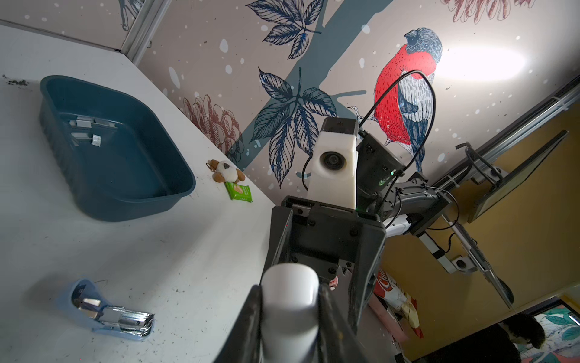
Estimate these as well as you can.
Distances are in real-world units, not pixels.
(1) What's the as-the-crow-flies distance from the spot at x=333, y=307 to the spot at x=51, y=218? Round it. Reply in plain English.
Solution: About 36 cm apart.
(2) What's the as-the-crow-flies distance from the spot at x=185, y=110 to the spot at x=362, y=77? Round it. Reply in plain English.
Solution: About 59 cm apart.
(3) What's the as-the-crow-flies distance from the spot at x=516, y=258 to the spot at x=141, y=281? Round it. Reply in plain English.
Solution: About 123 cm apart.
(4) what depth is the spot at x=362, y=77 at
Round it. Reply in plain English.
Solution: Roughly 60 cm from the viewpoint.
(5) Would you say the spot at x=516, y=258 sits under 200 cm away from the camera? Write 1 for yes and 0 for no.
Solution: 1
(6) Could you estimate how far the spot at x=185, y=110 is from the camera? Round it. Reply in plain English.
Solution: Somewhere near 72 cm.
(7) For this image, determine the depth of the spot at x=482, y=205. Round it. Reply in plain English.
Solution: Looks like 58 cm.
